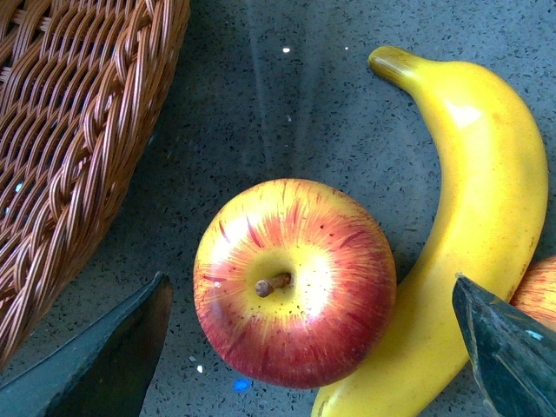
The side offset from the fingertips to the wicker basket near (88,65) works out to 107mm left.
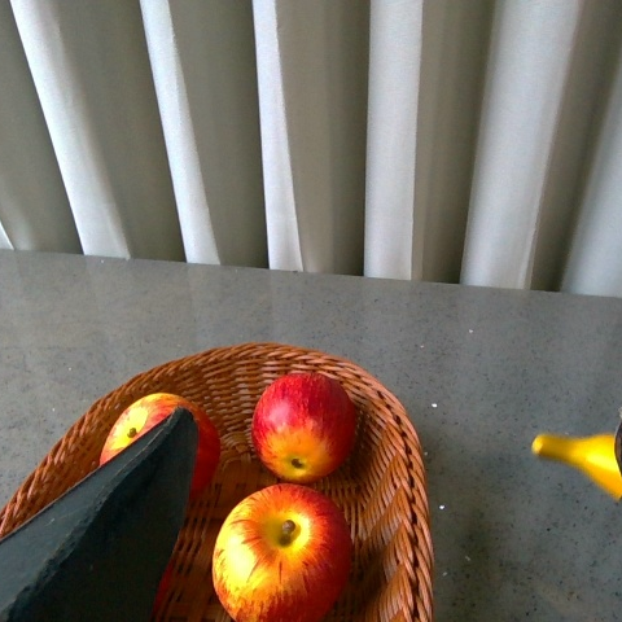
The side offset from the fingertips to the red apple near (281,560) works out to 43mm left.
